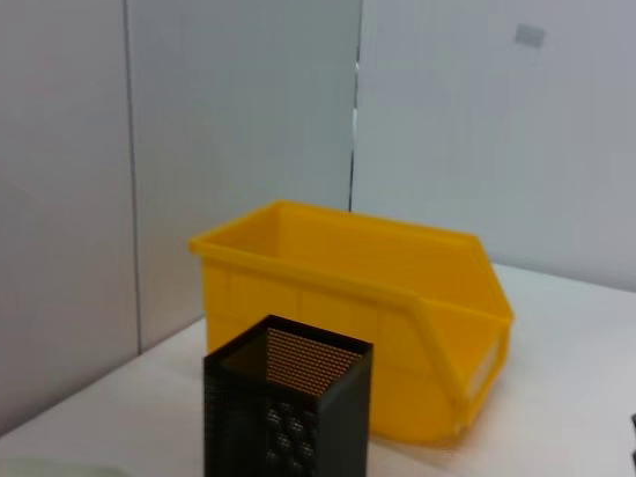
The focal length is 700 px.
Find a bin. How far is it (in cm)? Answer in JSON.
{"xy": [359, 305], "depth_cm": 47.8}
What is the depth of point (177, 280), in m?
0.651
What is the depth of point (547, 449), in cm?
50.0
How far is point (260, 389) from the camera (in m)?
0.367
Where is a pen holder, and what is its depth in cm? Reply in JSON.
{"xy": [288, 413], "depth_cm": 36.1}
